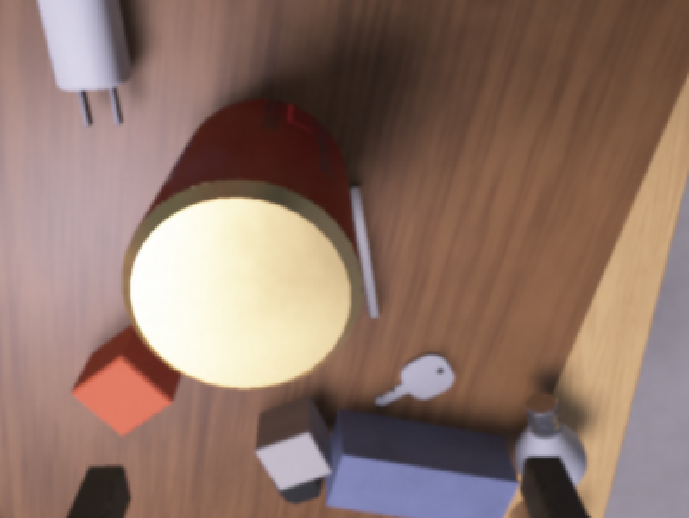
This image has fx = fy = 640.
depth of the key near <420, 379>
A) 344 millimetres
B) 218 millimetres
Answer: A)
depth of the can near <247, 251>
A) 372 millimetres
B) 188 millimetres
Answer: B)
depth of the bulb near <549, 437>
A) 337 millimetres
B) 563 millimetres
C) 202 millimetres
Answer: A)
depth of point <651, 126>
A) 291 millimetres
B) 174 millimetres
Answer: A)
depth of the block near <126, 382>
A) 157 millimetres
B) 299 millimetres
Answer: B)
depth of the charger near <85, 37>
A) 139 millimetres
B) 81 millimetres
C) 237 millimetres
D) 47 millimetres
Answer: C)
